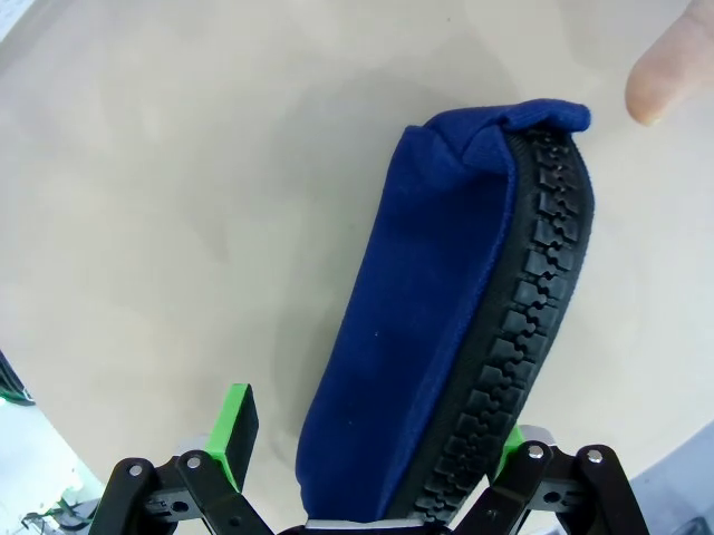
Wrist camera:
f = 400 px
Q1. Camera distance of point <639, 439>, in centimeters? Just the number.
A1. 22.3

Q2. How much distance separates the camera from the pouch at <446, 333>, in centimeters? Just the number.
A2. 11.7

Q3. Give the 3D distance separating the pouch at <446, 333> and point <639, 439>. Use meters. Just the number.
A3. 0.229

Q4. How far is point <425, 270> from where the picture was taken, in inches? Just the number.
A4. 5.6

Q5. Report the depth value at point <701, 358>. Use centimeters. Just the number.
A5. 20.3

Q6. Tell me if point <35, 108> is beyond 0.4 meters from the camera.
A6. Nope

